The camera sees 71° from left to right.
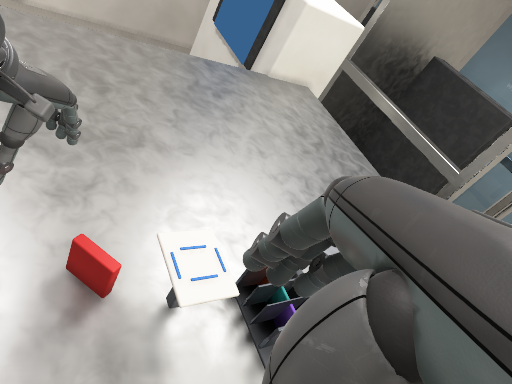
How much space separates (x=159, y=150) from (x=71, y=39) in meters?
0.535

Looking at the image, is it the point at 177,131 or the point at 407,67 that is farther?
the point at 407,67

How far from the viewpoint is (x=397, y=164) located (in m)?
2.704

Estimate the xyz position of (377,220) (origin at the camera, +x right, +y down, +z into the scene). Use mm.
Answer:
(35, 8, 101)

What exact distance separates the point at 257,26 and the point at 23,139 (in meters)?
1.542

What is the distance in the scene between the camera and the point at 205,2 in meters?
3.334

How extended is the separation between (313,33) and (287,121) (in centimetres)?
48.5

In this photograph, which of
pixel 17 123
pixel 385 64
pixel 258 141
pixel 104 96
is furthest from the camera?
pixel 385 64

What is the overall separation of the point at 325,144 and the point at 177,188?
79.4 centimetres

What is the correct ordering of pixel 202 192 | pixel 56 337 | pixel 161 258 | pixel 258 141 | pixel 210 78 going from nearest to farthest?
pixel 56 337
pixel 161 258
pixel 202 192
pixel 258 141
pixel 210 78

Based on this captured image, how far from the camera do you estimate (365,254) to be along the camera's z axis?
0.101 m

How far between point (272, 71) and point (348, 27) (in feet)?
1.366

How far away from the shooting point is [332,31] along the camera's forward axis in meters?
1.680

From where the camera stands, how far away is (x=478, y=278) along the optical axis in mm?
67

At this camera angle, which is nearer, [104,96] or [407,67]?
[104,96]

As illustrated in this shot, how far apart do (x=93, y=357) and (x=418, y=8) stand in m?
2.364

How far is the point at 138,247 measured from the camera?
29.00 inches

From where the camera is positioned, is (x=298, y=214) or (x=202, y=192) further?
(x=202, y=192)

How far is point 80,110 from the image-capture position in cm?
94.1

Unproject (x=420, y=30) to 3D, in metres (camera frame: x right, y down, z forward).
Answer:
(1.033, -1.014, 2.237)

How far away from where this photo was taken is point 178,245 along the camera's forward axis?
0.609 metres

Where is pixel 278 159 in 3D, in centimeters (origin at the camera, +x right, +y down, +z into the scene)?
(7.8, -11.3, 123.9)

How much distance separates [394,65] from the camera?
7.839 feet
